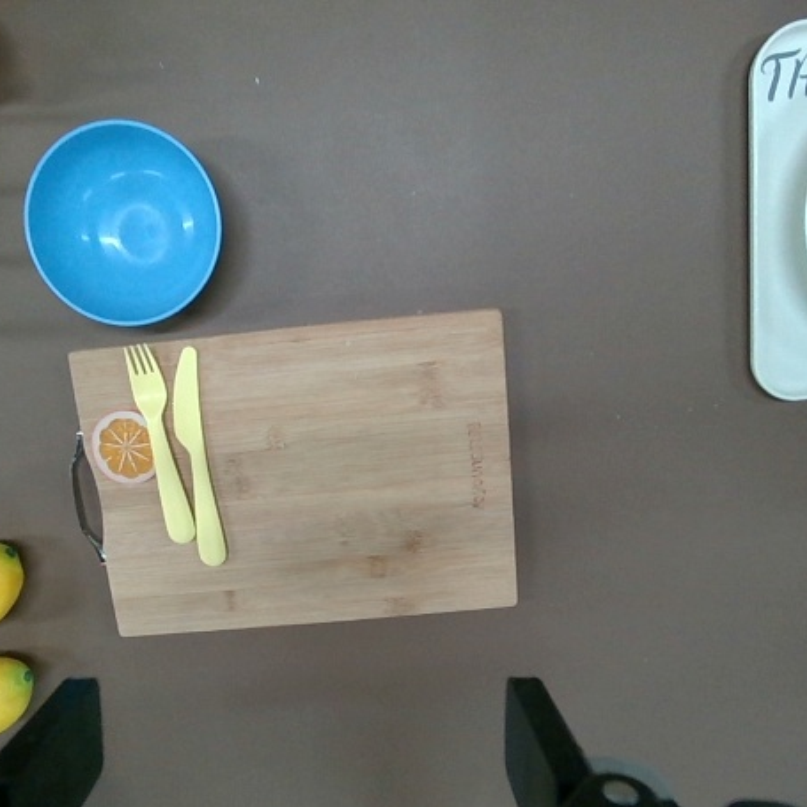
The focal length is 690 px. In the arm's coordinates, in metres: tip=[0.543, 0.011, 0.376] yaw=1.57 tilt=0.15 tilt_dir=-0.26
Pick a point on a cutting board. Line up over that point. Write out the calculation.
Cutting board: pixel (360, 460)
Where the gripper would land: (353, 402)
Offset right in the picture ≈ 0.005 m
Offset up in the picture ≈ -0.046 m
Picture right, in the arm's axes = (cos(yaw), sin(yaw)) = (cos(1.57), sin(1.57)) = (0.001, 1.000)
Picture up, in the arm's axes = (-sin(yaw), cos(yaw)) = (-1.000, 0.001)
Move = offset right × picture right + offset up × picture up = 0.005 × (0.001, 1.000) + (-0.046) × (-1.000, 0.001) = (0.046, 0.005) m
Target = tip + move = (0.543, 0.011) + (0.046, 0.005) = (0.589, 0.016) m
Length of the move = √(0.046² + 0.005²) = 0.046 m
Lined up to begin with (within 0.02 m)? 0.046 ≥ 0.02, so no
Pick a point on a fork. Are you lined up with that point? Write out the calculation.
Fork: pixel (148, 382)
Where the gripper would land: (353, 402)
Offset right in the picture ≈ -0.156 m
Offset up in the picture ≈ 0.018 m
Picture right, in the arm's axes = (cos(yaw), sin(yaw)) = (cos(1.57), sin(1.57)) = (0.001, 1.000)
Picture up, in the arm's axes = (-sin(yaw), cos(yaw)) = (-1.000, 0.001)
Move = offset right × picture right + offset up × picture up = -0.156 × (0.001, 1.000) + 0.018 × (-1.000, 0.001) = (-0.018, -0.156) m
Target = tip + move = (0.543, 0.011) + (-0.018, -0.156) = (0.525, -0.145) m
Length of the move = √((-0.018)² + (-0.156)²) = 0.157 m
Lined up (within 0.02 m)? 0.157 ≥ 0.02, so no
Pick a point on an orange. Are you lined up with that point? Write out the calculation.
Orange: pixel (123, 453)
Where the gripper would land: (353, 402)
Offset right in the picture ≈ -0.180 m
Offset up in the picture ≈ -0.037 m
Picture right, in the arm's axes = (cos(yaw), sin(yaw)) = (cos(1.57), sin(1.57)) = (0.001, 1.000)
Picture up, in the arm's axes = (-sin(yaw), cos(yaw)) = (-1.000, 0.001)
Move = offset right × picture right + offset up × picture up = -0.180 × (0.001, 1.000) + (-0.037) × (-1.000, 0.001) = (0.037, -0.180) m
Target = tip + move = (0.543, 0.011) + (0.037, -0.180) = (0.580, -0.169) m
Length of the move = √(0.037² + (-0.180)²) = 0.184 m
Lined up (within 0.02 m)? 0.184 ≥ 0.02, so no
